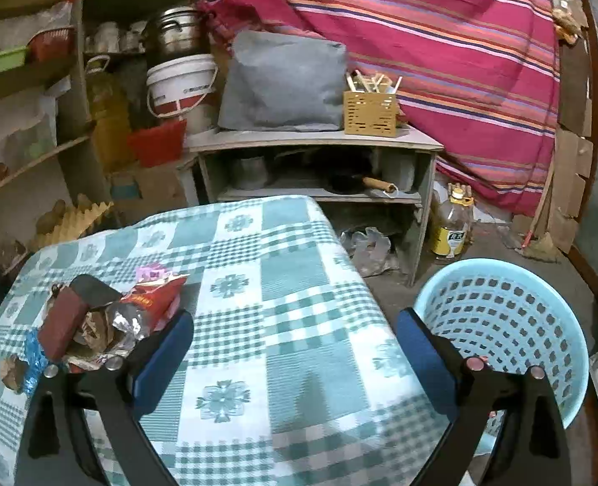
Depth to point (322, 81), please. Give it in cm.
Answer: 65.5 centimetres or so.
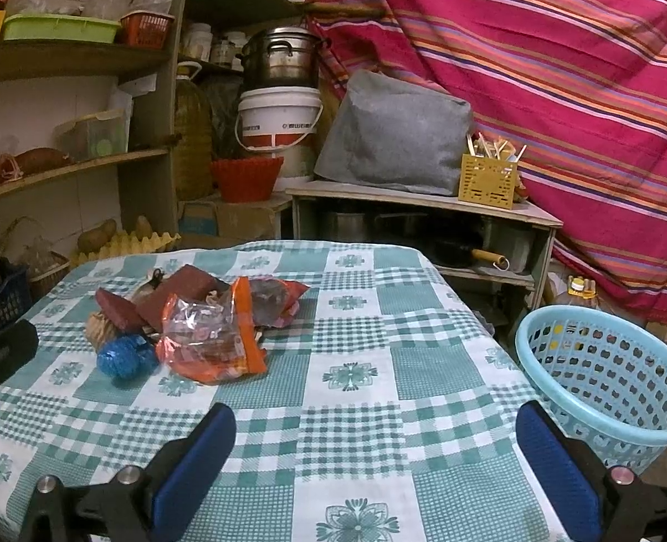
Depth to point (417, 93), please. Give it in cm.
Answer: 87.1 centimetres or so.
